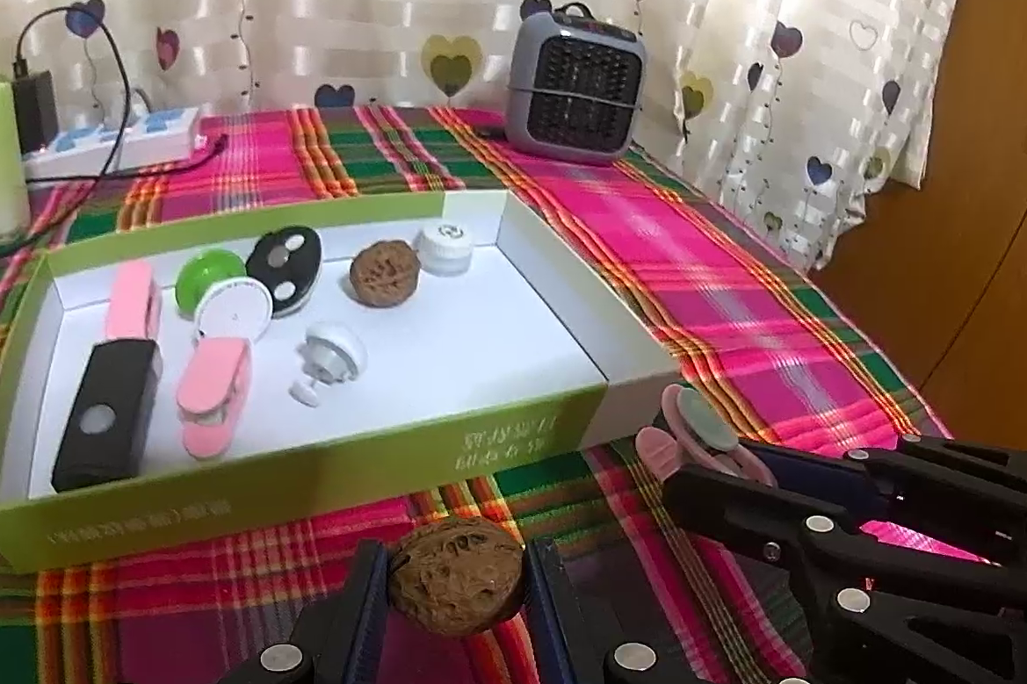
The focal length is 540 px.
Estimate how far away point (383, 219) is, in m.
0.253
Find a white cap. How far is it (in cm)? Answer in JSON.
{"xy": [447, 250], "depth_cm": 25.2}
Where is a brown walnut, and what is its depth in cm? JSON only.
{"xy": [455, 583], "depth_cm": 10.4}
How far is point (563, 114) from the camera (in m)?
0.395
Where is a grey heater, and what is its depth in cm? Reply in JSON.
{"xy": [572, 82], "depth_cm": 37.7}
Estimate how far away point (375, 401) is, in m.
0.202
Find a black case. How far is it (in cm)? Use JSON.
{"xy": [106, 411], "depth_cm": 14.9}
